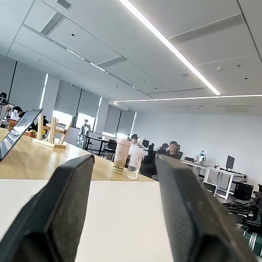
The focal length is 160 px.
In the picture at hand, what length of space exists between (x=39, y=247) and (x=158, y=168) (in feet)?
0.208

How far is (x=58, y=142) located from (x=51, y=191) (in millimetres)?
1198

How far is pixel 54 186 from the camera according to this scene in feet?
0.197

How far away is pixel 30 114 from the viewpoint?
0.741 m

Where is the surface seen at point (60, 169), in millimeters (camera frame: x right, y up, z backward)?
(-31, -16, -69)

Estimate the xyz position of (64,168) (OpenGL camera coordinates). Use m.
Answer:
(-0.029, -0.016, -0.069)

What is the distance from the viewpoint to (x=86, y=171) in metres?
0.084

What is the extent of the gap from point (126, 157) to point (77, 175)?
82.6 centimetres

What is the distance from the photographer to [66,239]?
0.193 feet

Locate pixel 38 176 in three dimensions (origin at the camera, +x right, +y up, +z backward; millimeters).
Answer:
(-273, -134, -463)

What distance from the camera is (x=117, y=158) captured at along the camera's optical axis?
0.891m

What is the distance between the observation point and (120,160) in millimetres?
884

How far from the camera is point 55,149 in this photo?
3.161 ft

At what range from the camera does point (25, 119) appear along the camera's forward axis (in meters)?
0.717

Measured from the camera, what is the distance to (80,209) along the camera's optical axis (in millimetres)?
74
